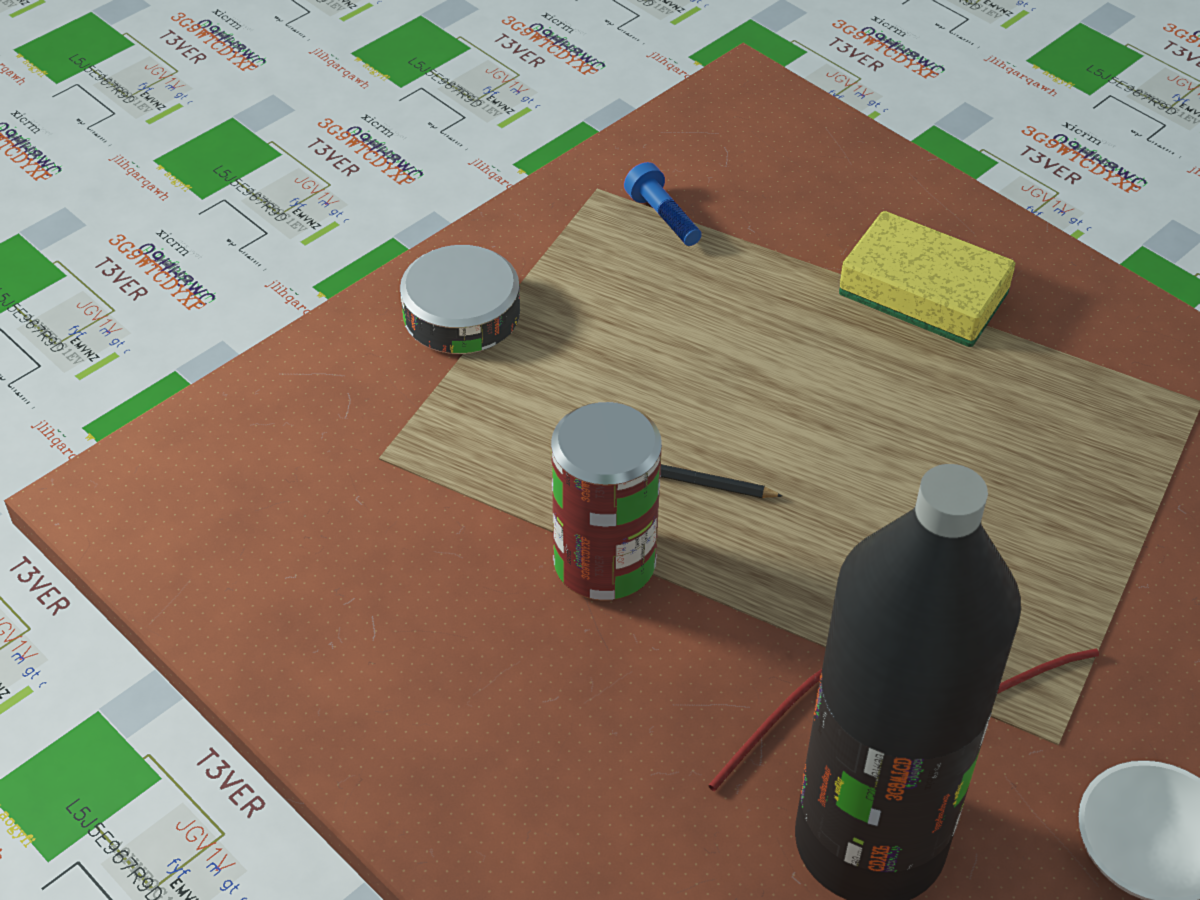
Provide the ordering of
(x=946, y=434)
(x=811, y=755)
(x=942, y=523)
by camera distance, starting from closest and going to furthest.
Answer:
(x=942, y=523) < (x=811, y=755) < (x=946, y=434)

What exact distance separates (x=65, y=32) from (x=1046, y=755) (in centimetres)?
241.6

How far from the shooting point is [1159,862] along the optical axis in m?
1.031

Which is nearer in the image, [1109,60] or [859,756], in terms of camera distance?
[859,756]

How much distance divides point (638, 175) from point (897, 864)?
0.607 metres

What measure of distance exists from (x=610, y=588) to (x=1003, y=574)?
34.4cm

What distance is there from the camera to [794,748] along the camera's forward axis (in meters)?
1.083

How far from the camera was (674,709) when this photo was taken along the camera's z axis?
1.101 metres

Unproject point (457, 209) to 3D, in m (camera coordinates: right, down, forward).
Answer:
(-0.215, -0.362, 2.728)

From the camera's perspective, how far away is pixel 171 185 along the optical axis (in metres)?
2.760

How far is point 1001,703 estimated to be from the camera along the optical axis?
3.621 ft

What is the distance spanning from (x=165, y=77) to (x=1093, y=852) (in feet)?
7.589

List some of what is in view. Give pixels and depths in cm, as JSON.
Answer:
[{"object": "bottle", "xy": [906, 693], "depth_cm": 85.9}, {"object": "sponge", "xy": [926, 278], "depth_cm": 130.5}]

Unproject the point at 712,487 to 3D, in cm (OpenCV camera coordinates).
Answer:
(7.5, 2.5, 121.3)

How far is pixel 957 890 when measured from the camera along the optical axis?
1023 mm

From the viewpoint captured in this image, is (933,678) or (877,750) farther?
(877,750)

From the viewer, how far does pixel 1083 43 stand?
301.3 cm

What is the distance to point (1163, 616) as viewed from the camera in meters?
1.150
